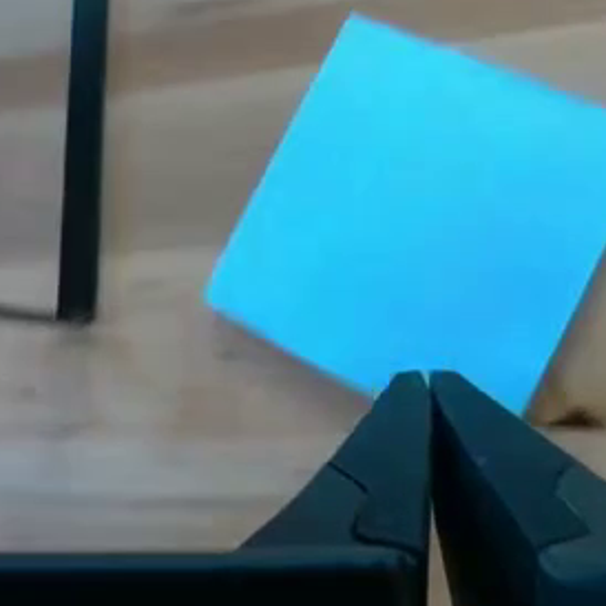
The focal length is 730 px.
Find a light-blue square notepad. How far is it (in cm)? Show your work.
Pixel: (421, 239)
Endpoints: (347, 383), (504, 70)
Span in pixels = sqrt((504 - 347)^2 + (383 - 70)^2) = 350 px
Physical span ≈ 7.8 cm
Depth = focal length * physical span / span in pixels = 730 * 7.8 / 350 = 16.3 cm
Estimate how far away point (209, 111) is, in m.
0.189
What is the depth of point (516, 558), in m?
0.065
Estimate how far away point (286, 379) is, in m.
0.172
